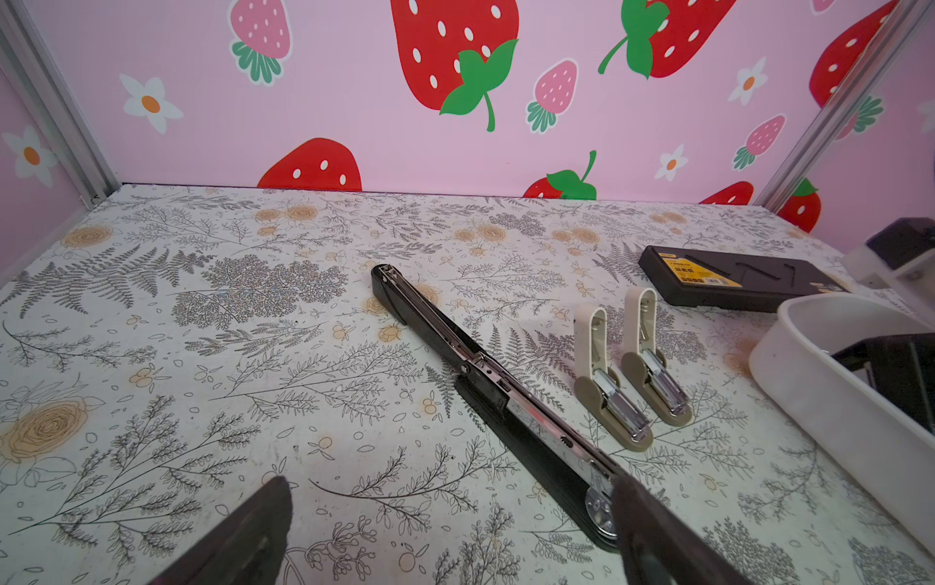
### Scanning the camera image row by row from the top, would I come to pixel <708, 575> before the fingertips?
no

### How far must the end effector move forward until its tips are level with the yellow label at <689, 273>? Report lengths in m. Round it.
approximately 0.31 m

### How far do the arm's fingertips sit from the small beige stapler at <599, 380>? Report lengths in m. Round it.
approximately 0.21 m

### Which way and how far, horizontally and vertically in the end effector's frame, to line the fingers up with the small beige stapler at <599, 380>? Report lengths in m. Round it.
0.12 m to the right, 0.08 m down

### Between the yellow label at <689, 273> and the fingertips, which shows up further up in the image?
the yellow label at <689, 273>

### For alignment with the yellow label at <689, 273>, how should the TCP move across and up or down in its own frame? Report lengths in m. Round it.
0.29 m to the right, 0.06 m down

